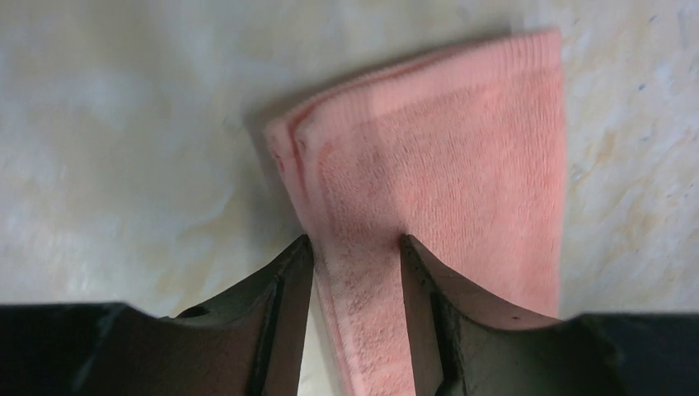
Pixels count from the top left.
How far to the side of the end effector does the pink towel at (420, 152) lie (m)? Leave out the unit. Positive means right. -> 0.029
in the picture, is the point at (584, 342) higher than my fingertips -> no
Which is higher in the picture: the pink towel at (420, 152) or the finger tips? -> the pink towel at (420, 152)
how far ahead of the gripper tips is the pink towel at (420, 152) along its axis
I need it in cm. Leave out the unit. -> 3.5
